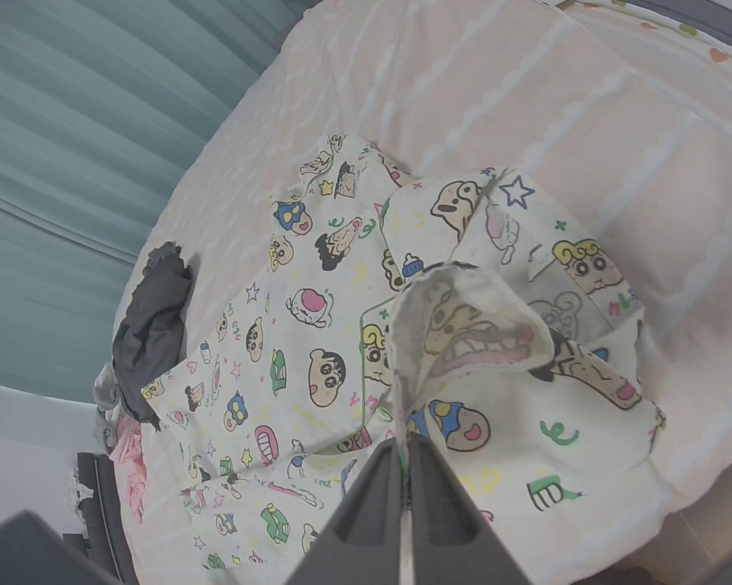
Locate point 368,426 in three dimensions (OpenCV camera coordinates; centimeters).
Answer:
(0.0, 10.2, 19.8)

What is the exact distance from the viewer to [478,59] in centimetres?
21.6

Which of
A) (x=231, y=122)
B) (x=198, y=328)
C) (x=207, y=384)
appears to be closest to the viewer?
(x=207, y=384)

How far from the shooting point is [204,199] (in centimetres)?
68.9

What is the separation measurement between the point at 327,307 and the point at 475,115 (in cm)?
23.6

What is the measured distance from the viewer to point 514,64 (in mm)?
196

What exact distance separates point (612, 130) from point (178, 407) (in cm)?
65.4

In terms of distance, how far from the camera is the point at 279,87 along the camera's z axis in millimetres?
614

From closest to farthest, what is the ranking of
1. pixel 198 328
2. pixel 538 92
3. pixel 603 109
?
1. pixel 603 109
2. pixel 538 92
3. pixel 198 328

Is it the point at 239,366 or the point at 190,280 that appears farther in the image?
the point at 190,280

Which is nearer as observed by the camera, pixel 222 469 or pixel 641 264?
pixel 641 264

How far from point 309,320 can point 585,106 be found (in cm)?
32.1

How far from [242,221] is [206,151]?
2.476 ft

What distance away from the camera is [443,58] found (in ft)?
0.776

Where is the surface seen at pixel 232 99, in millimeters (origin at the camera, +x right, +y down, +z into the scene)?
(-684, -948, 1134)

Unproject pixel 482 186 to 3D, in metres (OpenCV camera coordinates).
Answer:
(0.083, -0.077, 0.179)

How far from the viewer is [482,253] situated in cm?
17.6

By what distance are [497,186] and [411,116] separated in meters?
0.133

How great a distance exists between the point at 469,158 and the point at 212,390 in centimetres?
43.1

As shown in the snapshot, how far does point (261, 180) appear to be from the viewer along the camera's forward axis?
43.7cm

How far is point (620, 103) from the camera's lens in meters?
0.139

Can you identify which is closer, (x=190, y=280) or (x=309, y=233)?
(x=309, y=233)

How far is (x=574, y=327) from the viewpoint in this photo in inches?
5.52
